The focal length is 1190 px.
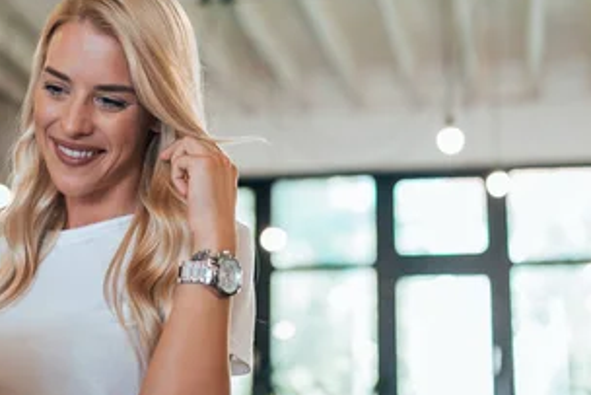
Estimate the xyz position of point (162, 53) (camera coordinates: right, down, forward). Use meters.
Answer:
(-0.11, -0.12, 1.01)

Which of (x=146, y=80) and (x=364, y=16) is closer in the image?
(x=146, y=80)

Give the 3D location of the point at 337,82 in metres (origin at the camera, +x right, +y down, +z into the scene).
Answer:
(0.34, -0.92, 9.60)

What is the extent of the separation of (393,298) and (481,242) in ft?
2.70

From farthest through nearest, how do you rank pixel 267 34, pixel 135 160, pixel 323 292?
1. pixel 323 292
2. pixel 267 34
3. pixel 135 160

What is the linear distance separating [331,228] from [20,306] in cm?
875

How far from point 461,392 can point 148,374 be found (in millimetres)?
8668

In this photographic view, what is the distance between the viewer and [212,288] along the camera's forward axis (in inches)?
35.3

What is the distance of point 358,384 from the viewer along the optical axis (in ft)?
31.3

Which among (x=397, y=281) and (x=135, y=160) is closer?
(x=135, y=160)

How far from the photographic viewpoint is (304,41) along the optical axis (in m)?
9.00

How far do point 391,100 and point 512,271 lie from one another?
166 centimetres

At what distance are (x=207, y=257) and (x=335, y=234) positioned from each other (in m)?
8.84

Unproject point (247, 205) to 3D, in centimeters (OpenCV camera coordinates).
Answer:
(-40, 6, 998)

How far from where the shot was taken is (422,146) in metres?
9.59

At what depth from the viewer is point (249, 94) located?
9762 millimetres

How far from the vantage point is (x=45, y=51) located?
106 cm

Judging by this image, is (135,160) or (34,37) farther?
(34,37)

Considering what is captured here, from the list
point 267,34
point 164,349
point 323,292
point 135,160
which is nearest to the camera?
point 164,349

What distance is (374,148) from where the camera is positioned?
9711mm

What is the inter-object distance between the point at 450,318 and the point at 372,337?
2.06 ft

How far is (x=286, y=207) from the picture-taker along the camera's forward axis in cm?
988

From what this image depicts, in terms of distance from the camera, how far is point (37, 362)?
0.97 metres
